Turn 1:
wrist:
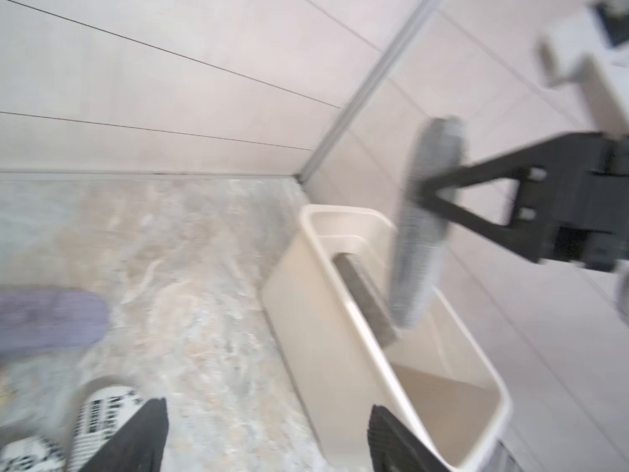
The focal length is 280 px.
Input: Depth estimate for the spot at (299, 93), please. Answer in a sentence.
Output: The spot at (299, 93) sits about 60.1 cm away.
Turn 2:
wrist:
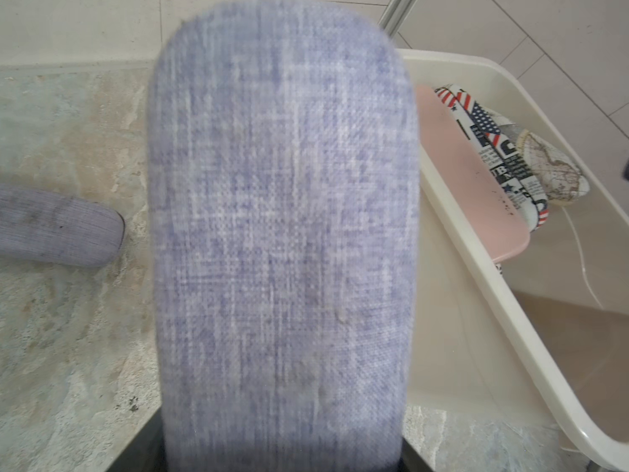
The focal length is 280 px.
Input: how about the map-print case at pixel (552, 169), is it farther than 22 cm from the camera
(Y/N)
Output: Y
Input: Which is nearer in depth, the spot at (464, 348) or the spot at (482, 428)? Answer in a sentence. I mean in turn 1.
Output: The nearer one is the spot at (482, 428).
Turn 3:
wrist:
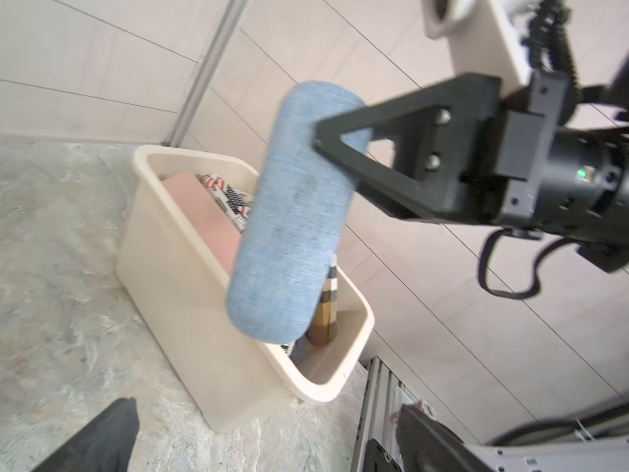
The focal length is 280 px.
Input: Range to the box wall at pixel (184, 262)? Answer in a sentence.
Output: The box wall at pixel (184, 262) sits about 28.4 cm away.
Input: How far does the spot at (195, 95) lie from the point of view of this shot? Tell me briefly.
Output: Maybe 64.8 cm.
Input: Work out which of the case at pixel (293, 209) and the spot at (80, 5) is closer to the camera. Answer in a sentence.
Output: That's the case at pixel (293, 209).
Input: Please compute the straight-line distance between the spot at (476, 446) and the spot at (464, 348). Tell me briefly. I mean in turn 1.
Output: Close to 14.7 cm.
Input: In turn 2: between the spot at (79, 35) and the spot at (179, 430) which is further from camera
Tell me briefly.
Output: the spot at (79, 35)
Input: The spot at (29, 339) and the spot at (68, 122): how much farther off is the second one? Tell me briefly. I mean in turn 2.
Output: Roughly 9.2 cm.
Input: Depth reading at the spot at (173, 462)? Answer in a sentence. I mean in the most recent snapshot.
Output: It's about 26.8 cm away.
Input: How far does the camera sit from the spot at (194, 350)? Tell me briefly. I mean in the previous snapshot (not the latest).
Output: 5.7 cm or so.
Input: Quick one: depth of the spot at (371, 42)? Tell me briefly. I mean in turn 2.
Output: 6.2 cm or so.
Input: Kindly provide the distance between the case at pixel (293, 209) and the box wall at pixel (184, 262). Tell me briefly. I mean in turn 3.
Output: approx 17.9 cm
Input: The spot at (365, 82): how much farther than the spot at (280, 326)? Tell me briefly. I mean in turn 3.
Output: Roughly 41.1 cm.
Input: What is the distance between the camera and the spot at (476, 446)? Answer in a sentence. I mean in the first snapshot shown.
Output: The spot at (476, 446) sits about 31.4 cm away.
